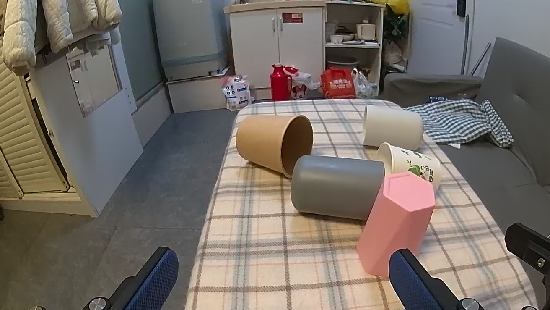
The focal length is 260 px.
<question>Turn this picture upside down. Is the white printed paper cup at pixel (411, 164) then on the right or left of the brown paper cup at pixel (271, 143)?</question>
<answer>Left.</answer>
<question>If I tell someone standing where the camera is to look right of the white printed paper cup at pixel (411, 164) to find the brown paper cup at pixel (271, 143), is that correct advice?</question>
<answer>No.</answer>
